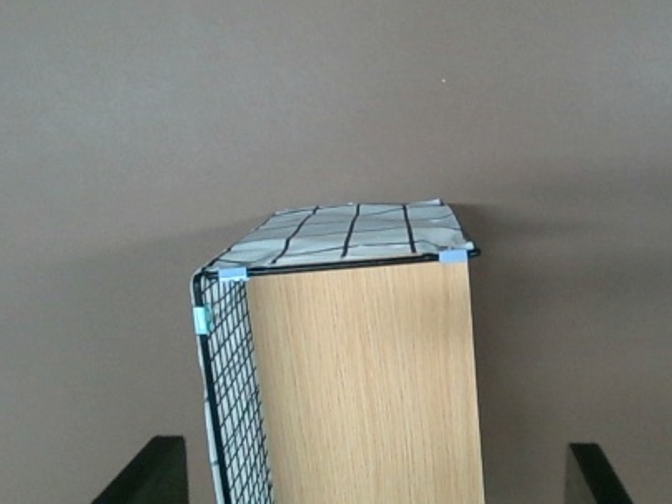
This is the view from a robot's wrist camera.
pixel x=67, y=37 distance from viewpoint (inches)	22.6
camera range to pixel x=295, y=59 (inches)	22.0
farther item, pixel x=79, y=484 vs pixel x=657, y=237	pixel x=79, y=484
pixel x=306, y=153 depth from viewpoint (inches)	22.6
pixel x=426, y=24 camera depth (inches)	21.4
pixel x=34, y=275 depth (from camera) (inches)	24.1
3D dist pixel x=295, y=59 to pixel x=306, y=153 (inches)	3.2
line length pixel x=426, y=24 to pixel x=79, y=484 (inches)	20.9
